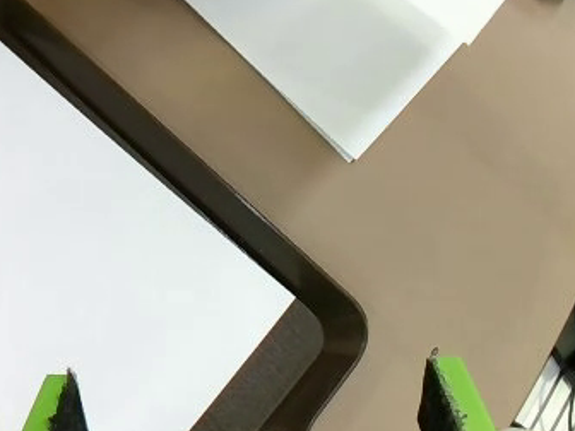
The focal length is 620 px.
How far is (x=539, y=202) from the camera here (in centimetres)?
54.1

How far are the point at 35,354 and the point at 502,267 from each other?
37.2 centimetres

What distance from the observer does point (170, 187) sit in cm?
42.0

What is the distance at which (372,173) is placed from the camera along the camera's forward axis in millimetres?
485

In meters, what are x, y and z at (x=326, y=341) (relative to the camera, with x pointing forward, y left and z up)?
(0.430, -0.028, -0.088)

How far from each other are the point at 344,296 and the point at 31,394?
218mm

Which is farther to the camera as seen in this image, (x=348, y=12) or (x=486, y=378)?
(x=348, y=12)

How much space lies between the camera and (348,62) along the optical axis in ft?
1.662

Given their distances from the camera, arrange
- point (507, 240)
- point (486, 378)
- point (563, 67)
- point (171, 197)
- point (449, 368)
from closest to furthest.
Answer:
1. point (449, 368)
2. point (171, 197)
3. point (486, 378)
4. point (507, 240)
5. point (563, 67)

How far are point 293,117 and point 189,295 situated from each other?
6.38 inches

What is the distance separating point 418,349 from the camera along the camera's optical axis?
18.09 inches

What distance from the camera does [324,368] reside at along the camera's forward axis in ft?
1.379

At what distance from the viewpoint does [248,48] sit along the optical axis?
479 mm

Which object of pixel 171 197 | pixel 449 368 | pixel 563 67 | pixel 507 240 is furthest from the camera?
pixel 563 67

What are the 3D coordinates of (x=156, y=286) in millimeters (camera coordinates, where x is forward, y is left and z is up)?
(401, 86, -47)

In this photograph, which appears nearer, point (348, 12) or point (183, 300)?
point (183, 300)

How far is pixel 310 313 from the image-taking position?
432 mm

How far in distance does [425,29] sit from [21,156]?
1.214 feet

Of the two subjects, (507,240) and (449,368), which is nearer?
(449,368)

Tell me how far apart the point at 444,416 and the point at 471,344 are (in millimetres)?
378

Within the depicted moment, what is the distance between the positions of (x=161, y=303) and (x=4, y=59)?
20.9 centimetres

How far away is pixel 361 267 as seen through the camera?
461 mm

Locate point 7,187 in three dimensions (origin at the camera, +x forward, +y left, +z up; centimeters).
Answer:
(38.3, 18.6, 1.8)
